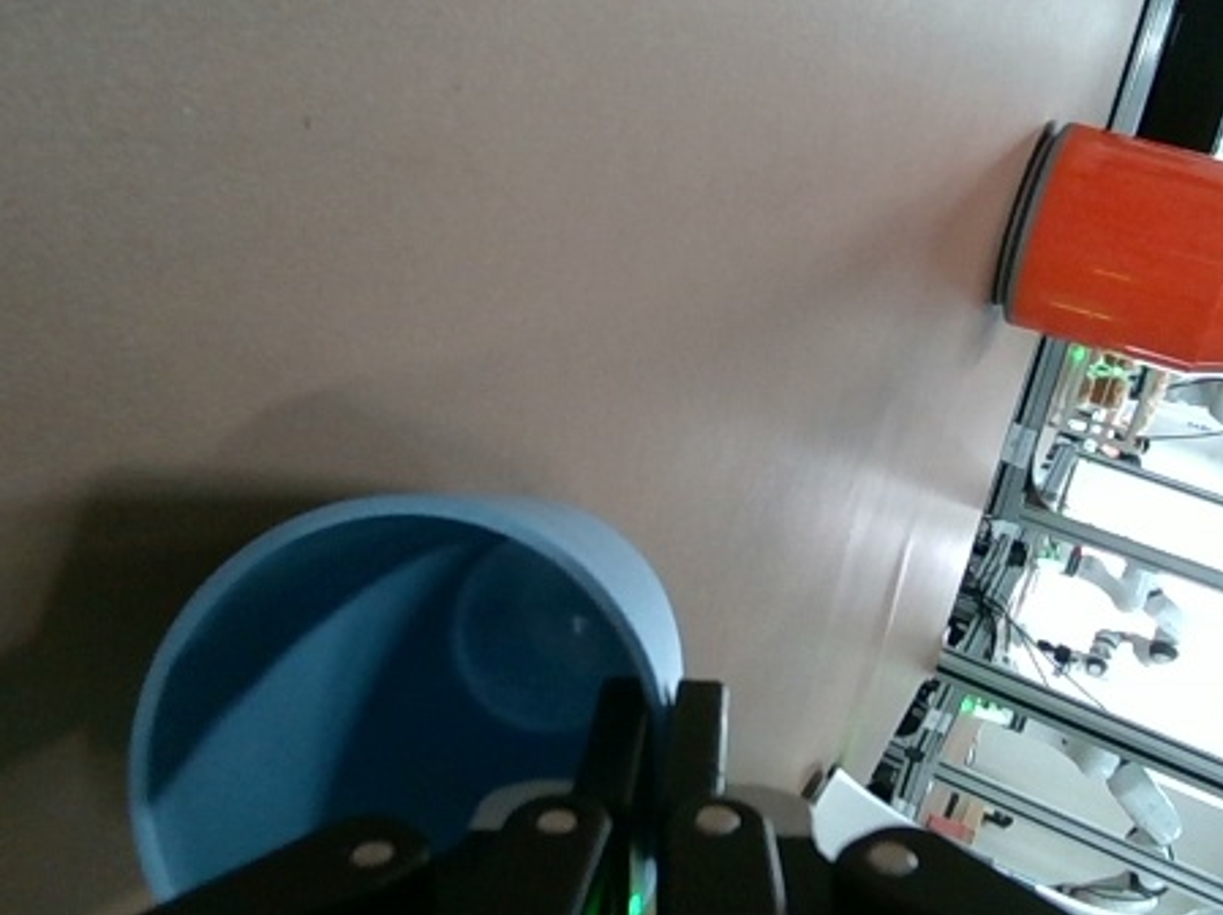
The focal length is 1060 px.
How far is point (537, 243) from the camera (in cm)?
23.9
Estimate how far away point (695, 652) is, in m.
0.444
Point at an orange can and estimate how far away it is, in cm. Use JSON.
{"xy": [1145, 249], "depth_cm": 79.0}
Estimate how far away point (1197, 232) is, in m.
0.777
